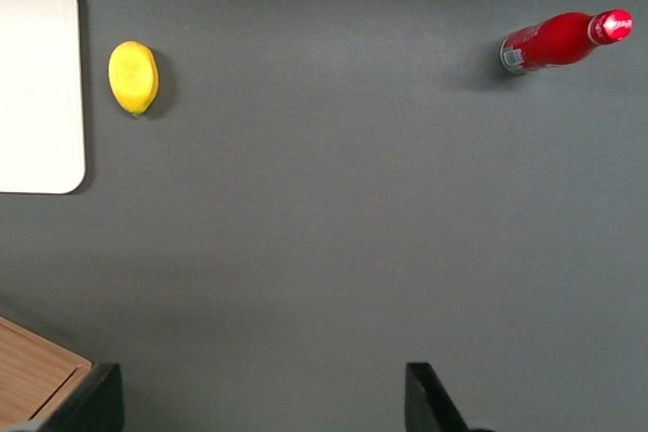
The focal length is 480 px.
real length of the lemon:
0.09 m
width (the lemon):
0.06 m
distance camera to the lemon:
0.57 m
